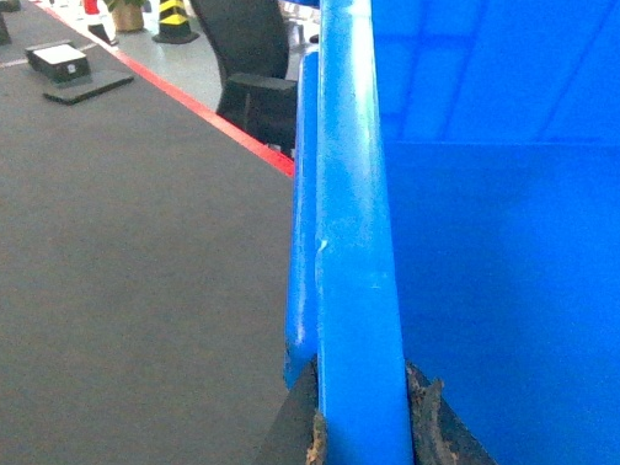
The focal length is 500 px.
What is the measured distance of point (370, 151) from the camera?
0.117 m

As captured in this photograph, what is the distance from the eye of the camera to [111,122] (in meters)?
0.898

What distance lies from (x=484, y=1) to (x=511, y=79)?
52mm

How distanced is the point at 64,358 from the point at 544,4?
0.453 m

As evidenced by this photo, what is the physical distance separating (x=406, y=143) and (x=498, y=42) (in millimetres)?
78

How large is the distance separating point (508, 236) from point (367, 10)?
180 mm

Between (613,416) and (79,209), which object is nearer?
(613,416)

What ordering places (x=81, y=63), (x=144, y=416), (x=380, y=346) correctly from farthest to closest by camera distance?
(x=81, y=63) → (x=144, y=416) → (x=380, y=346)

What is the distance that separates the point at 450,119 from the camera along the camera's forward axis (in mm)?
297

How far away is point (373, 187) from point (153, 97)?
97.5 centimetres

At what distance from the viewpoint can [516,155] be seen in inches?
12.08

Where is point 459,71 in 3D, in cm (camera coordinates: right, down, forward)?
(8.0, -8.5, 26.9)

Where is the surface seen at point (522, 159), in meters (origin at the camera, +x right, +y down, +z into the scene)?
(0.130, -0.045, 0.305)

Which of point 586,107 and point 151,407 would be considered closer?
point 586,107

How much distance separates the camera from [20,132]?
864 mm

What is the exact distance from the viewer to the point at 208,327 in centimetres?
47.3

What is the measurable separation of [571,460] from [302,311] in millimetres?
193

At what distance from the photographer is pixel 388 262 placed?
0.313 ft

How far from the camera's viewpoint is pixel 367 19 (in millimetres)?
151

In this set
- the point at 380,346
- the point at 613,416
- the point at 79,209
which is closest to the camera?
the point at 380,346

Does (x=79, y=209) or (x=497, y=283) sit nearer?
(x=497, y=283)

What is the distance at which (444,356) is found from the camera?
24.5 cm

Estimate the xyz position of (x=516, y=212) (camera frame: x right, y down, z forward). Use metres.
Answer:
(0.121, -0.012, 0.291)
